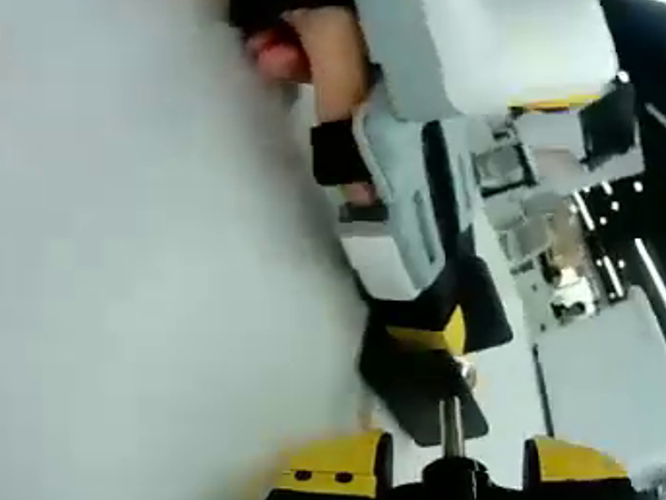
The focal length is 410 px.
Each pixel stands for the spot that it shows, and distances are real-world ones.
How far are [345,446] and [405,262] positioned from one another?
0.064 m

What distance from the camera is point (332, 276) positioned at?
0.154 m

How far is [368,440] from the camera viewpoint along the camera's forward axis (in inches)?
3.81

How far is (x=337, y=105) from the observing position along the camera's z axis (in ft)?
0.404

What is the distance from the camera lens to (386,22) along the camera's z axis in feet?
0.316

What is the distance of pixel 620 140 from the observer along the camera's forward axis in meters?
1.649

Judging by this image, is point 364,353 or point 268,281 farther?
point 364,353

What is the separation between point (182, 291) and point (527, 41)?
0.338 ft

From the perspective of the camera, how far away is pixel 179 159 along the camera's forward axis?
0.328ft

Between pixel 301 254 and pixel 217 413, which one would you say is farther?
pixel 301 254

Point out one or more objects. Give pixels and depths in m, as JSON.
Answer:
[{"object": "knob", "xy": [450, 485], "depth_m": 0.089}, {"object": "screw rod", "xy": [454, 429], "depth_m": 0.120}]

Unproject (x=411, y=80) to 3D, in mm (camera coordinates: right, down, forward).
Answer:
(19, -45, 101)

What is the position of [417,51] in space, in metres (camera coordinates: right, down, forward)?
(0.019, -0.051, 0.095)

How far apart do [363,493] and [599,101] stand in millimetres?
2012

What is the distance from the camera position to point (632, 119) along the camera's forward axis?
155.3cm

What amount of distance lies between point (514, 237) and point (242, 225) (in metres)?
3.337

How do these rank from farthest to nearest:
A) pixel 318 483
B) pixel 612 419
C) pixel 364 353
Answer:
pixel 612 419 > pixel 364 353 > pixel 318 483

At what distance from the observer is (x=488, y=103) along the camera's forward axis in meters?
0.098
